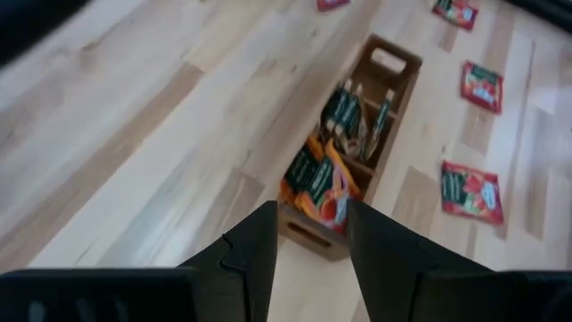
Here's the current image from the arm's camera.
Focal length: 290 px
Q1. How wide must the gripper open to fit around the red sachet at pixel (469, 186), in centimeters? Leave out the unit.
A1. 7.4

